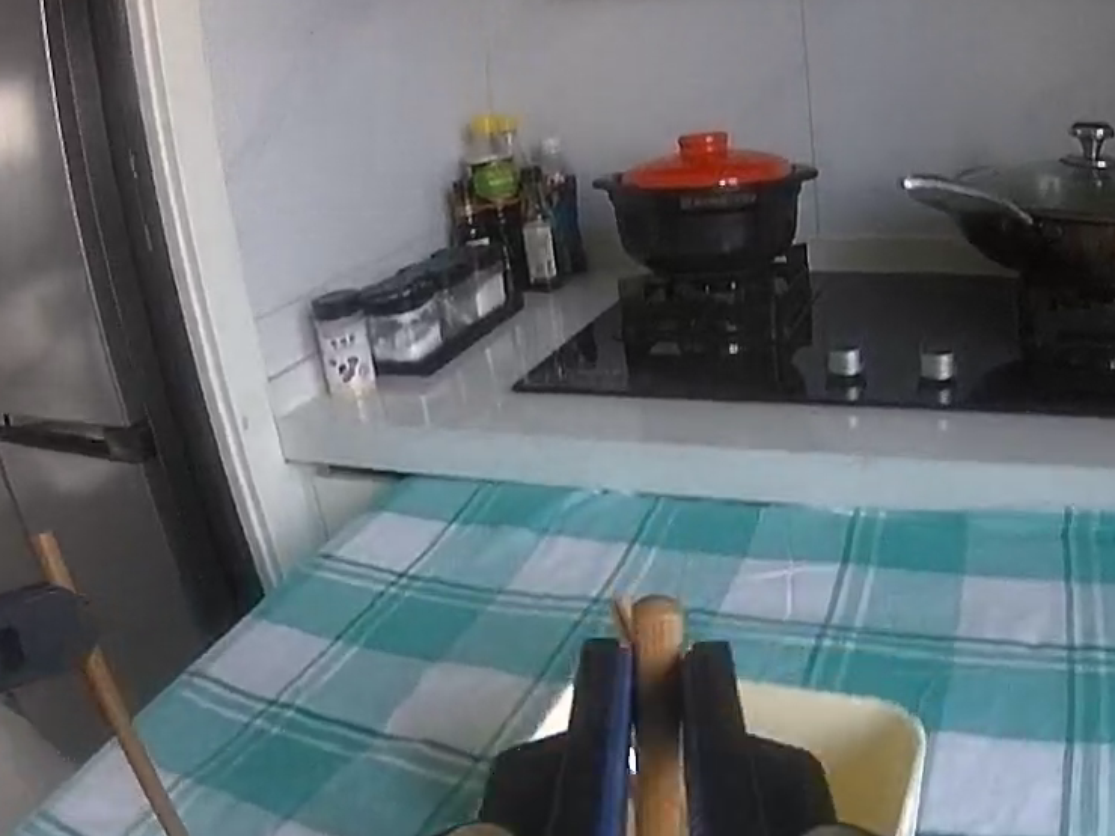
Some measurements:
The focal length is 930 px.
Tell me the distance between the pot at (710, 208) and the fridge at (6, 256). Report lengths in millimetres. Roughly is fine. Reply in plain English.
Somewhere around 869mm.

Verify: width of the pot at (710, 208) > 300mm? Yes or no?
no

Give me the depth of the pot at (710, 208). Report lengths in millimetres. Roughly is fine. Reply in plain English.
It's roughly 936mm from the lens.

